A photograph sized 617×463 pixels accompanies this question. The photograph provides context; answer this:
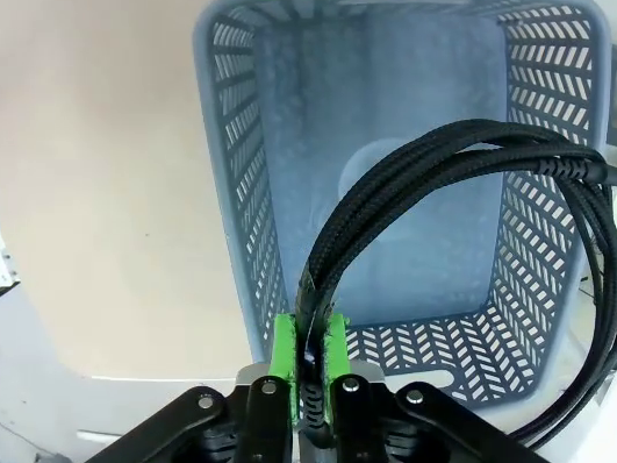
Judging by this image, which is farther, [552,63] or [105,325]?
[105,325]

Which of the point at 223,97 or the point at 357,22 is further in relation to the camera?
the point at 357,22

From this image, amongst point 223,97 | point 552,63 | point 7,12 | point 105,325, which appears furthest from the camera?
point 105,325

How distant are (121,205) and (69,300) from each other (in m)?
0.145

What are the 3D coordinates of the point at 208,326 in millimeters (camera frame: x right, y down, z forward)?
(-102, 97, 413)

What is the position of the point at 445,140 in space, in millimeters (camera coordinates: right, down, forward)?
(42, -28, 122)

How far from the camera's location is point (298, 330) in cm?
14.0

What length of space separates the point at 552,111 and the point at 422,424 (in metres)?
0.242

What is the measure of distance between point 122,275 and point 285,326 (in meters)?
0.303

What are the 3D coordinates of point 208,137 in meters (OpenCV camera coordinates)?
(-0.050, -0.046, 0.201)

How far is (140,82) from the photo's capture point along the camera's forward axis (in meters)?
0.305

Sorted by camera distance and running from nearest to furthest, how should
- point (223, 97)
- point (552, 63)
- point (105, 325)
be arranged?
point (223, 97)
point (552, 63)
point (105, 325)

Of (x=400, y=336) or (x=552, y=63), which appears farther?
(x=400, y=336)

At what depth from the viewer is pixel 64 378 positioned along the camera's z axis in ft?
4.804

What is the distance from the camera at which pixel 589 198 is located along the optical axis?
133mm

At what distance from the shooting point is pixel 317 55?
295 millimetres

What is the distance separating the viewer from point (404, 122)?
319 millimetres

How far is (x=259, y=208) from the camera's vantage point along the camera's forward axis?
0.294 meters

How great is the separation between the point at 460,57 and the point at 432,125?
0.196 ft

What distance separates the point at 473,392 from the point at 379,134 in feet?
0.753

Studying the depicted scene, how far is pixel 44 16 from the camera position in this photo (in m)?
0.274

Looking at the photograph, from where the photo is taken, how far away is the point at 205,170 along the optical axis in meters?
0.340

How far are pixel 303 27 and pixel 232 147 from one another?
4.96 inches
